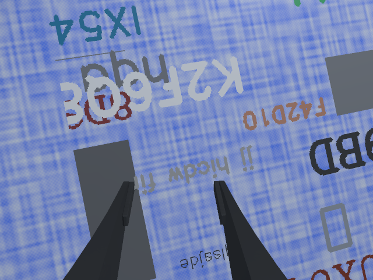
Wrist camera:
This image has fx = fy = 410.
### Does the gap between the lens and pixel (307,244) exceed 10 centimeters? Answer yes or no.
yes

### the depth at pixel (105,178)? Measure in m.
0.179 meters

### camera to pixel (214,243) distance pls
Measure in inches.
7.4 inches

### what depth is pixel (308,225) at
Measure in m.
0.200 meters

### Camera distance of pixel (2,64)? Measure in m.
0.172 meters

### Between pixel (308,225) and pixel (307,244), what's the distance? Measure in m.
0.009 meters

